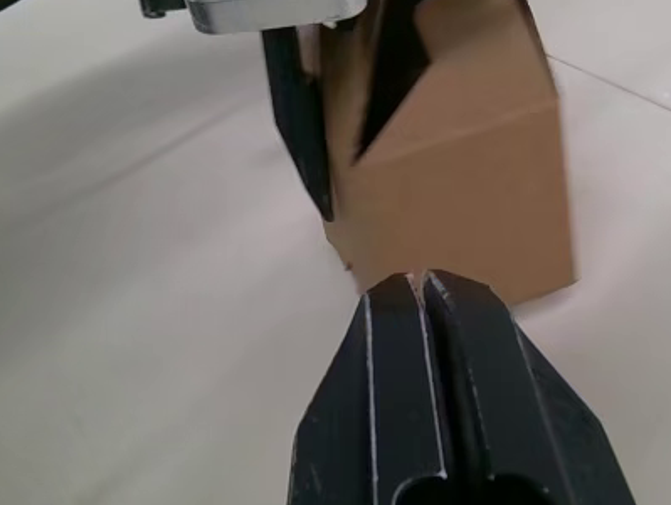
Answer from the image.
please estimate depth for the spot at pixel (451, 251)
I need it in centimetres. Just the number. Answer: 18.3
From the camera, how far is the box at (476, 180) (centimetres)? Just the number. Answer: 17.3
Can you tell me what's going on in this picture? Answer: A pair of black gripper fingers points toward a brown cardboard box on a pale surface, while another black gripper reaches in at the box from the top.
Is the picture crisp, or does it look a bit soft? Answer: It looks a bit soft and slightly blurry, especially near the top.
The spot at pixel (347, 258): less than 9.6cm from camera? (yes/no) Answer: No
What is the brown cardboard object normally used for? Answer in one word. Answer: Packaging
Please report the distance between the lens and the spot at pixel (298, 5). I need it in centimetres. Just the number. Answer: 14.5
